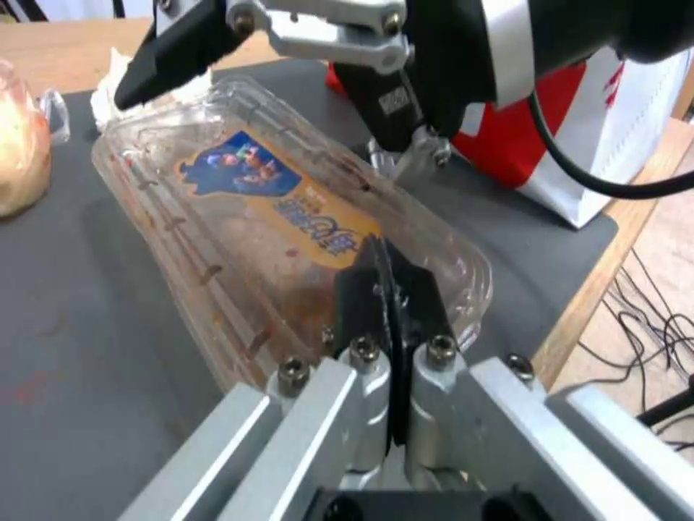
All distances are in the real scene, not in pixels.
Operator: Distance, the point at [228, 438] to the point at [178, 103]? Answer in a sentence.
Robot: The distance of the point at [228, 438] from the point at [178, 103] is about 22.8cm.
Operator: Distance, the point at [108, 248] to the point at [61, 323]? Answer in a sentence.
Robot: The distance of the point at [108, 248] from the point at [61, 323] is about 4.3cm.
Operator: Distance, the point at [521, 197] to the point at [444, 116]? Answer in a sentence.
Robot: The distance of the point at [521, 197] from the point at [444, 116] is about 17.1cm.
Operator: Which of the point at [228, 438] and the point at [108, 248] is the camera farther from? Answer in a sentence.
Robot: Of the point at [228, 438] and the point at [108, 248], the more distant from the viewpoint is the point at [108, 248].
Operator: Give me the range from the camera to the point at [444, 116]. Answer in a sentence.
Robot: In this image, the depth of the point at [444, 116] is roughly 13.9cm.
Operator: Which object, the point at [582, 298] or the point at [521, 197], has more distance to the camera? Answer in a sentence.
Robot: For the point at [582, 298] versus the point at [521, 197], the deeper object is the point at [521, 197].
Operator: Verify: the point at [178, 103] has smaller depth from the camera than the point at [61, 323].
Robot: no
